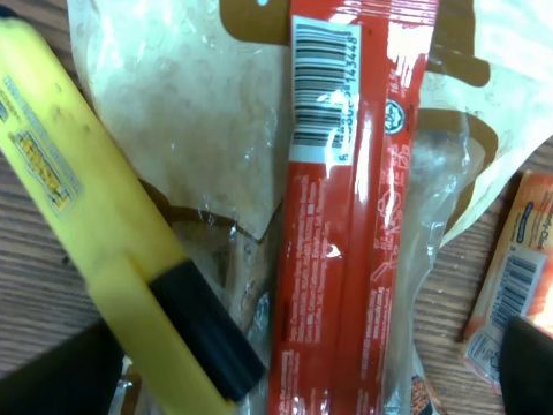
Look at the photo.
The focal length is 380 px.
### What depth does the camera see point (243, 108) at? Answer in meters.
Maybe 0.094 meters.

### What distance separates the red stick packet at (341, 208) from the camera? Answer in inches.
3.3 inches from the camera.

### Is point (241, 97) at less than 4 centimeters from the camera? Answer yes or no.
No

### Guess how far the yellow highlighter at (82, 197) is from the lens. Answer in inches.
Estimated at 3.5 inches.

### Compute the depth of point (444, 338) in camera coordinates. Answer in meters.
Roughly 0.140 meters from the viewpoint.

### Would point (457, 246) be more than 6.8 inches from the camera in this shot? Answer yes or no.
No

